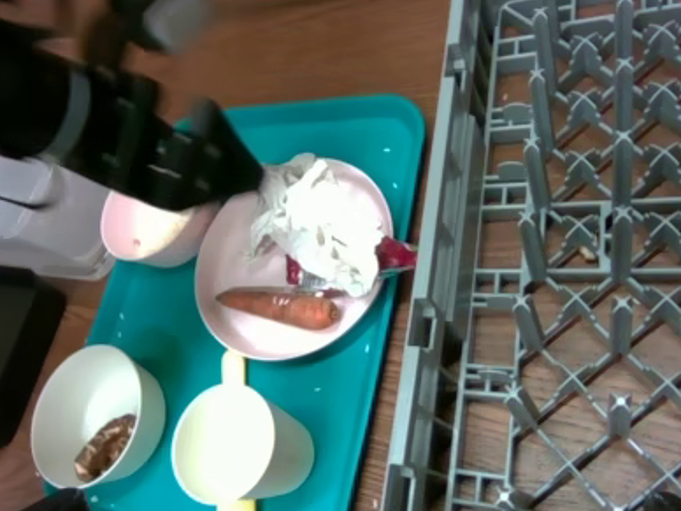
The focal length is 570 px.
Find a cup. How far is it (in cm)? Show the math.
Location: (241, 453)
Endpoints: (183, 415), (288, 491)
Size in the image = √((288 − 183)² + (491 − 415)²) = 130 px
Physical size ≈ 8.9 cm
Depth = focal length × physical size / size in the image = 570 × 8.9 / 130 = 39.0 cm
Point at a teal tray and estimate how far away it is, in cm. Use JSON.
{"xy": [362, 130], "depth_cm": 52.2}
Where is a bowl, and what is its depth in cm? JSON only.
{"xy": [97, 390], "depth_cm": 51.0}
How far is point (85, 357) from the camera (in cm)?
49.4
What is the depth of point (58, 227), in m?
0.538
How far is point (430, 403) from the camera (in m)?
0.341
